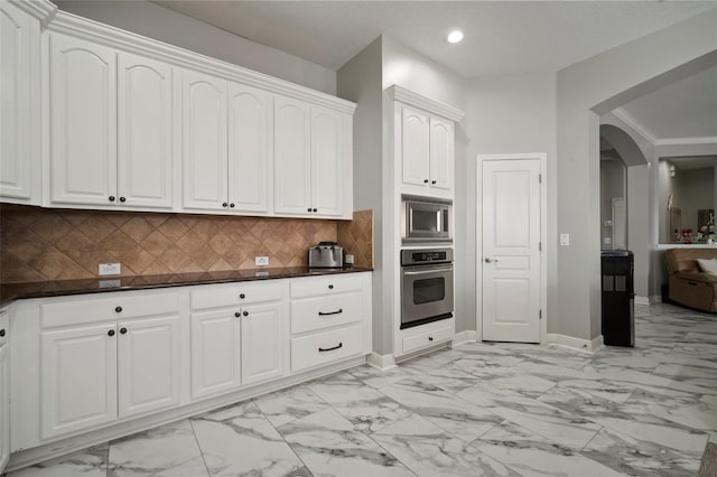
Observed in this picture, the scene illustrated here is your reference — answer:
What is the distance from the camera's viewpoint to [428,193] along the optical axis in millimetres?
3629

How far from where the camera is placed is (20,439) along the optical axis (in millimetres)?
1811

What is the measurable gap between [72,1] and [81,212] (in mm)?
1480

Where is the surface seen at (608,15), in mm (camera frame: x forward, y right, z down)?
(3004, 2111, -1884)

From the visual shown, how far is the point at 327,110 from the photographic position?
341 cm

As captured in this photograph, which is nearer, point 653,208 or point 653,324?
point 653,324

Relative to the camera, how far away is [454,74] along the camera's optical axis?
13.3 feet

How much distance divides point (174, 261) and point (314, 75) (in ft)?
7.65

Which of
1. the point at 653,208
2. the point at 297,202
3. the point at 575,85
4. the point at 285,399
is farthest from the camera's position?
the point at 653,208

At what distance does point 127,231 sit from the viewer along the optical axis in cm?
266

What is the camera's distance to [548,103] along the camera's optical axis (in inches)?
158

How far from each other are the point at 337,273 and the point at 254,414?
1240 mm

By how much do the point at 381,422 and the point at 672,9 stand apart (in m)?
3.95

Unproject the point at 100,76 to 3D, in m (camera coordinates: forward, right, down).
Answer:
(2.29, -1.66, -1.04)

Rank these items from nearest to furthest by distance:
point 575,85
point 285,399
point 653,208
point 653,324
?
1. point 285,399
2. point 575,85
3. point 653,324
4. point 653,208

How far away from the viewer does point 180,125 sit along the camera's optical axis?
2.60 m

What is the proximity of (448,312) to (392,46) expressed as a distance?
2729 millimetres

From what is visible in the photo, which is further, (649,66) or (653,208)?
(653,208)

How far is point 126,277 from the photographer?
102 inches

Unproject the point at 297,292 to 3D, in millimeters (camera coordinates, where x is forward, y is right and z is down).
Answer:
(2871, -492, 438)

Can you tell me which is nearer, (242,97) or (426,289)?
(242,97)

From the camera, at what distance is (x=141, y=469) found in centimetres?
185

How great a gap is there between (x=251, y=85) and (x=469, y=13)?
1921mm
